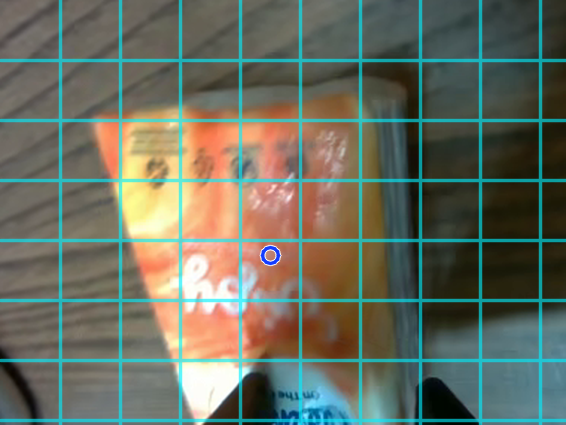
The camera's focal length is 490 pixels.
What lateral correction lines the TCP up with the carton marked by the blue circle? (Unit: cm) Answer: left: 1.4
